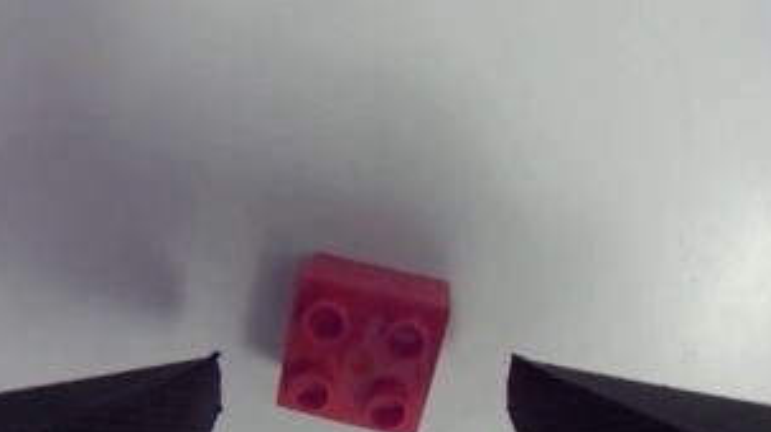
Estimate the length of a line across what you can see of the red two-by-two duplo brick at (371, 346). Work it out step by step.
Real size ≈ 3.1 cm
Opposite edges: (288, 327), (437, 362)
Size in the image = sqrt((437 - 288)^2 + (362 - 327)^2) = 153 px
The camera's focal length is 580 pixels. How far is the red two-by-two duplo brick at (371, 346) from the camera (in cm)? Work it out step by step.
Depth = focal length * real size / size in the image = 580 * 3.1 / 153 = 11.8 cm
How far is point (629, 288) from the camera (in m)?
0.13
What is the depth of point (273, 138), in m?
0.13
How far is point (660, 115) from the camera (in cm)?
11.9
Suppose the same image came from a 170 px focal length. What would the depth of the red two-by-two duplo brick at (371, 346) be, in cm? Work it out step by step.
Depth = focal length * real size / size in the image = 170 * 3.1 / 153 = 3.4 cm
